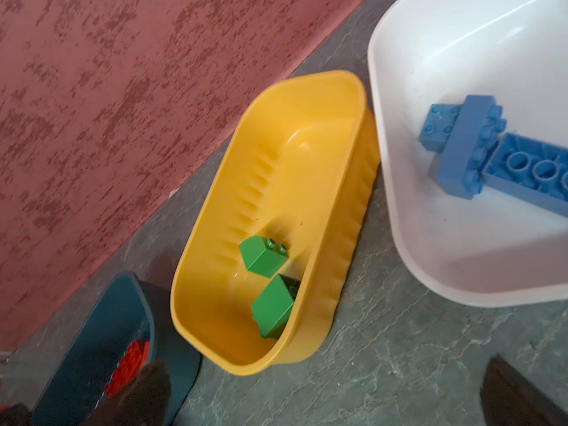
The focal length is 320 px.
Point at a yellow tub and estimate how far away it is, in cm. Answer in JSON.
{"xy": [290, 192], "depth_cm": 35.6}
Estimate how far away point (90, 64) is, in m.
0.394
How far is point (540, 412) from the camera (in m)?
0.072
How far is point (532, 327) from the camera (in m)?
0.190
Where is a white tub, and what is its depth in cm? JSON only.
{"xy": [561, 21], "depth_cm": 24.8}
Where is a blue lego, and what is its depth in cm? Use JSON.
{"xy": [563, 180], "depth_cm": 18.5}
